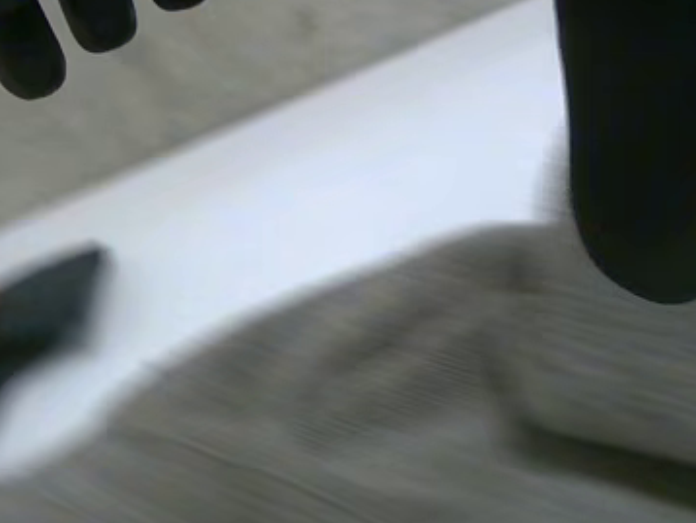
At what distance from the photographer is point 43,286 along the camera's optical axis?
45.1cm

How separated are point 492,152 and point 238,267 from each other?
0.611ft

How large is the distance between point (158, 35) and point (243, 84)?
102 millimetres

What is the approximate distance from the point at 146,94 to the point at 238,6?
0.128 meters

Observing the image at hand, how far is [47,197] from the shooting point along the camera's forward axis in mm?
694

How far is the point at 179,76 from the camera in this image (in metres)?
0.728

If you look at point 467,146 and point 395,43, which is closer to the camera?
point 467,146

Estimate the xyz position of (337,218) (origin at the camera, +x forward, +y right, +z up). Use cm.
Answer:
(48.3, -0.8, 2.8)

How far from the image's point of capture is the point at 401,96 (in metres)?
0.695

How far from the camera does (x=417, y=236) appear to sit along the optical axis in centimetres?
43.4

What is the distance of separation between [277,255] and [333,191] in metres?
0.086

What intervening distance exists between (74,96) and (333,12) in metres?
0.287

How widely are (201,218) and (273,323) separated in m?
0.225

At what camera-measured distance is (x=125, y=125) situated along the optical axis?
2.341ft

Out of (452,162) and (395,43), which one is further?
(395,43)

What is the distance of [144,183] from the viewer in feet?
2.226

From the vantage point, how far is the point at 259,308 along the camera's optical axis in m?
0.408

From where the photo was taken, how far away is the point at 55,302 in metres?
0.422

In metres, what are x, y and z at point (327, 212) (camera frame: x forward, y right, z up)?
(0.496, -0.014, 0.032)

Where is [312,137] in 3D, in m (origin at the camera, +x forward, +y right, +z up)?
(0.653, -0.032, 0.108)
